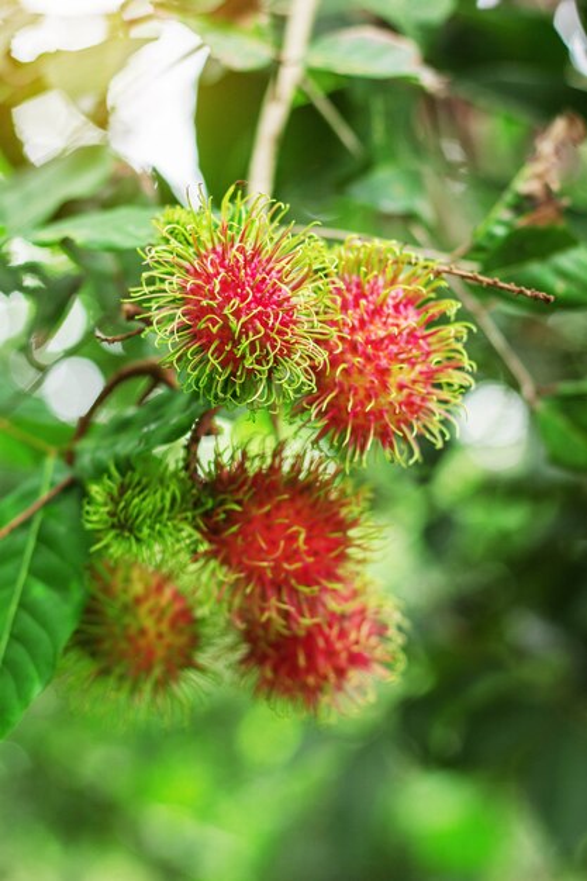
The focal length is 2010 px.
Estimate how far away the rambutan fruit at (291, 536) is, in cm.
55.1
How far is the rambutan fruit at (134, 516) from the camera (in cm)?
53.9
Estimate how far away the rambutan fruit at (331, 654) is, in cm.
59.3
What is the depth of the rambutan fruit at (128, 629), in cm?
59.7
